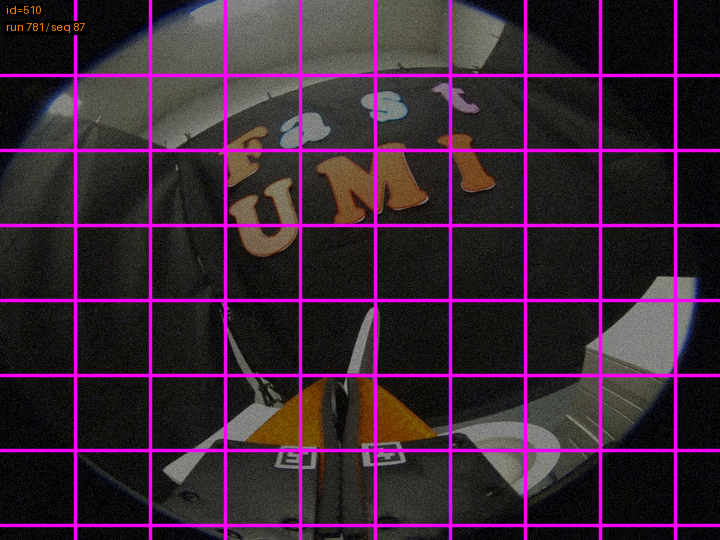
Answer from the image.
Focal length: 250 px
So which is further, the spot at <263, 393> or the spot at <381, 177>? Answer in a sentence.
The spot at <263, 393> is the more distant one.

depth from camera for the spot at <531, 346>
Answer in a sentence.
Its depth is about 0.877 metres.

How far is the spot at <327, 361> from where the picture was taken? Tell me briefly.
Around 1.072 metres.

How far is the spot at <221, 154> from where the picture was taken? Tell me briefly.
Depth: 0.997 metres.

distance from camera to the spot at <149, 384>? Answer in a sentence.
I'd say 0.514 metres.

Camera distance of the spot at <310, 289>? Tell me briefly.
About 1.017 metres from the camera.

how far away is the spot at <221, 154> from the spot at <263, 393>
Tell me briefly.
Looks like 1.501 metres.

